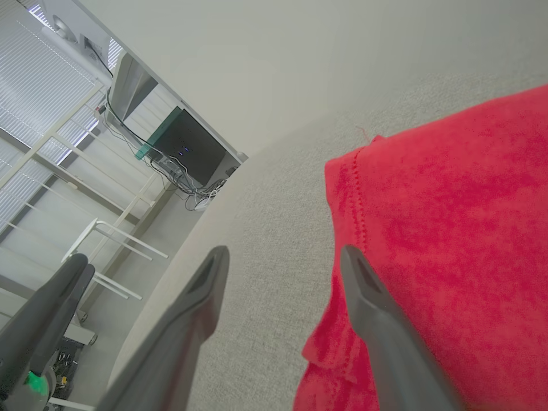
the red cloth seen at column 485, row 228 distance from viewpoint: 9.4 cm
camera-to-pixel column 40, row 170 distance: 218.3 cm
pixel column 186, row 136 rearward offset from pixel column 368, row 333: 184.0 cm
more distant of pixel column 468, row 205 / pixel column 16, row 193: pixel column 16, row 193
